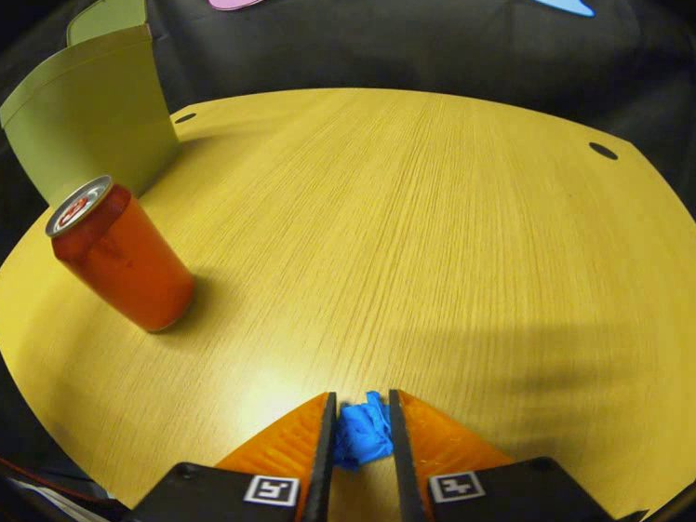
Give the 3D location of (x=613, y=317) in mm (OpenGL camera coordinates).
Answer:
(199, -40, -161)

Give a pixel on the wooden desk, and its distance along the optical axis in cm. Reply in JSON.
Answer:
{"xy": [417, 238], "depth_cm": 22.6}

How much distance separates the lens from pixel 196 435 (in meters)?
0.135

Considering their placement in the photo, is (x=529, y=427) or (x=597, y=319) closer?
(x=529, y=427)

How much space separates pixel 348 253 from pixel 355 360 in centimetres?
9.0

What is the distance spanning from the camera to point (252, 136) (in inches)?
15.80

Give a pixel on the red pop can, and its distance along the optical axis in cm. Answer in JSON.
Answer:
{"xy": [122, 257], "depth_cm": 14.1}

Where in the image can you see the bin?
(91,113)

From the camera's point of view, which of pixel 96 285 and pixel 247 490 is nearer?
pixel 247 490

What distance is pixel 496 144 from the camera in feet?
1.103

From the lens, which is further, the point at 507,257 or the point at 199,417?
the point at 507,257

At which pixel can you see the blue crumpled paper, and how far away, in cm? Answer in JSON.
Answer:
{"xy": [362, 432], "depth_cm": 12.4}

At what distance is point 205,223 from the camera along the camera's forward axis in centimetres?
26.6

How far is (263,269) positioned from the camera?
0.218m

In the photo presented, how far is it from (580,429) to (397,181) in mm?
272

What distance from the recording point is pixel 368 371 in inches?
6.23

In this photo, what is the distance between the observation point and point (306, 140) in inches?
14.42

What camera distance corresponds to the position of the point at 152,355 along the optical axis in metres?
0.175

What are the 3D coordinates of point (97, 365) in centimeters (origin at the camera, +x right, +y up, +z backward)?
(-20.7, -8.7, -17.1)

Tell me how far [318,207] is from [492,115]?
0.381 meters

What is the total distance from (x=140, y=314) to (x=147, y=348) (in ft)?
0.111
